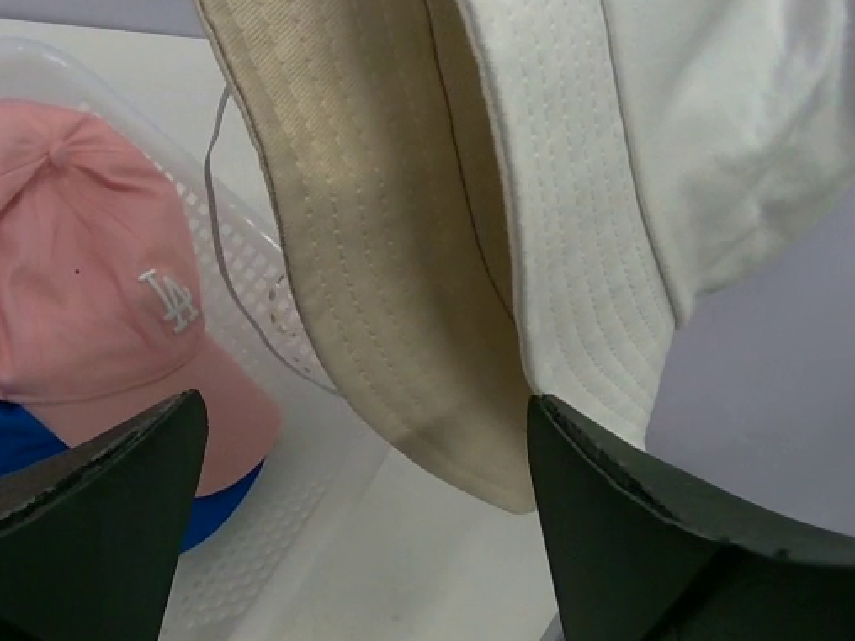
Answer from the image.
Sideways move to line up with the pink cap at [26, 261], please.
Left: 0.185 metres.

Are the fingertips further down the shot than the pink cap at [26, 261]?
Yes.

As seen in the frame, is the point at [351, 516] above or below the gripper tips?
Below.

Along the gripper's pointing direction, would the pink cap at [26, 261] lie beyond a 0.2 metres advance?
No.

